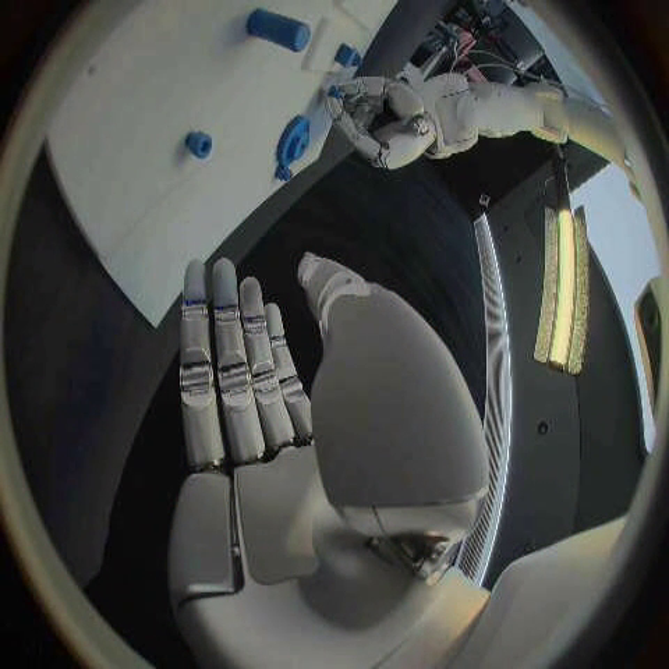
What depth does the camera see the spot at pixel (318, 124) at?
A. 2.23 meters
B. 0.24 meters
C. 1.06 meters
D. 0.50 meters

B

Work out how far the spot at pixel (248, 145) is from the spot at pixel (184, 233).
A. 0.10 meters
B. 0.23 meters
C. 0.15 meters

A

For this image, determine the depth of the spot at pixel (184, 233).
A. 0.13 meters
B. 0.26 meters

A

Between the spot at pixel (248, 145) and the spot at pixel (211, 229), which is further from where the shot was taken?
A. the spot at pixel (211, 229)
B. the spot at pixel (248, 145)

A

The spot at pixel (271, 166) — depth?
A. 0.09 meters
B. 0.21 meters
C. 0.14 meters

B

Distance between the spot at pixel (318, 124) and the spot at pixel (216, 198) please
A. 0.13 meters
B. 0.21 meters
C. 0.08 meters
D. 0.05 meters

B

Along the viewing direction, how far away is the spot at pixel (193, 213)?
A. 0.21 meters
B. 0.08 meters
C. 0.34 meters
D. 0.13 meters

D

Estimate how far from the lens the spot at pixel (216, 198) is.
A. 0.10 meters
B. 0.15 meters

B

